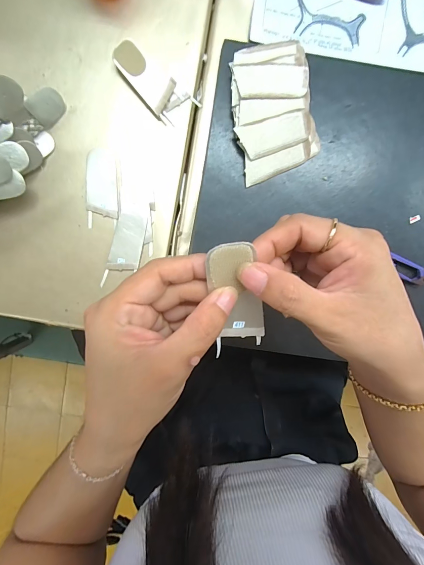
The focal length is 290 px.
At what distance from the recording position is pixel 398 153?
0.301 meters

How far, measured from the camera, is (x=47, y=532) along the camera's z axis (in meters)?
0.231

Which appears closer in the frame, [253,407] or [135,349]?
[135,349]

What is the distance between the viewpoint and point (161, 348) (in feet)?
0.501

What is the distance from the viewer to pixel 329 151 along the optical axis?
11.71 inches

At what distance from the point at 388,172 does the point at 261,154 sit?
0.449ft

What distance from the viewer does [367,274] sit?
154 mm

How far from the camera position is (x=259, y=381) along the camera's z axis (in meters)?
0.379

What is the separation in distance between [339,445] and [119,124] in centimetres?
47.7

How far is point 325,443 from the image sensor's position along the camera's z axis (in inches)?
15.09

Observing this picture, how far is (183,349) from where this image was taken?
0.152 meters

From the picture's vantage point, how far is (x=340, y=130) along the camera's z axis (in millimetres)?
295

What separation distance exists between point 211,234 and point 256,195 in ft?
0.203

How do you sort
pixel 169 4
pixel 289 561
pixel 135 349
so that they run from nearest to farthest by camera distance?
pixel 135 349
pixel 289 561
pixel 169 4

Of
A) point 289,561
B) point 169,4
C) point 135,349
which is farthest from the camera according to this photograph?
point 169,4

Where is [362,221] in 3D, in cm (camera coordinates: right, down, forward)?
(15.6, -6.3, 30.1)

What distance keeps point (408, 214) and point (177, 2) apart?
0.321 meters

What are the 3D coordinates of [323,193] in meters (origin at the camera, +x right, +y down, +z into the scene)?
(0.114, -0.091, 0.300)

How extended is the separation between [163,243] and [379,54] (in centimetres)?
30.2

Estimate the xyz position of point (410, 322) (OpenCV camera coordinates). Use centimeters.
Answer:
(11.0, 2.2, 16.2)

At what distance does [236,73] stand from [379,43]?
166 mm

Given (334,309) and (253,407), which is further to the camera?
(253,407)

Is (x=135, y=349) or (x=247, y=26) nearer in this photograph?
(x=135, y=349)
